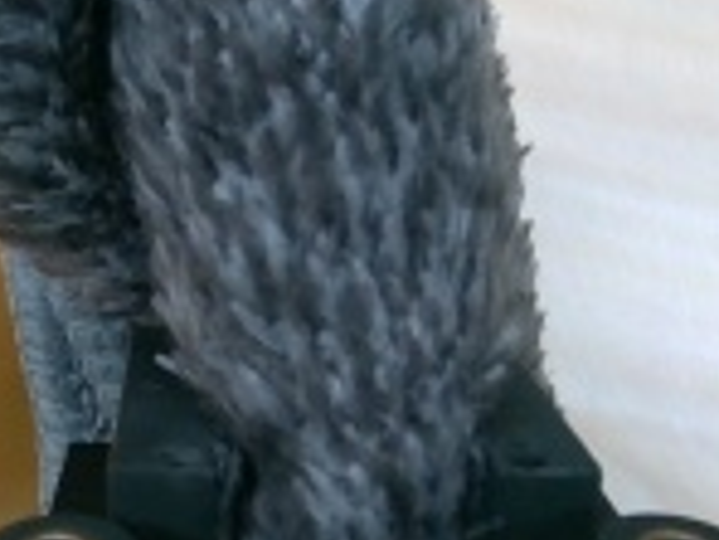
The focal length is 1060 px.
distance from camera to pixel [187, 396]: 8.1 centimeters.
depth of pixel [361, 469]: 7.4 centimeters.
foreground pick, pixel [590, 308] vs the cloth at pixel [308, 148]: The cloth at pixel [308, 148].
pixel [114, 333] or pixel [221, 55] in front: Pixel [221, 55].
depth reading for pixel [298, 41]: 7.2 centimeters.
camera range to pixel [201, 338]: 7.6 centimeters.
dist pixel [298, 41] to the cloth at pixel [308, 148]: 0.7 centimeters.
